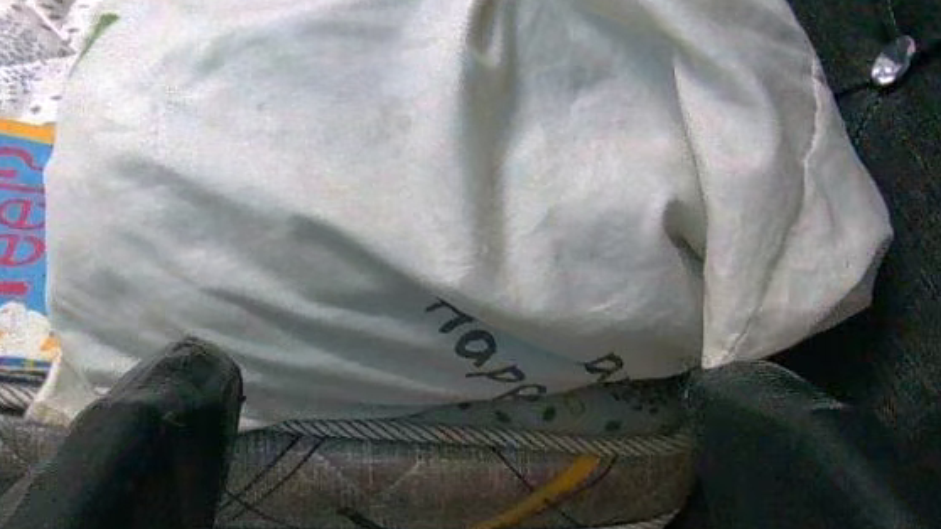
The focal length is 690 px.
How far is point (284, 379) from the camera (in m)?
0.274
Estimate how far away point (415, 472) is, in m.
0.324
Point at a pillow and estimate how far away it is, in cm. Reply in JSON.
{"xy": [442, 170], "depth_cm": 22.9}
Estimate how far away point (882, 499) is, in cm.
6.4
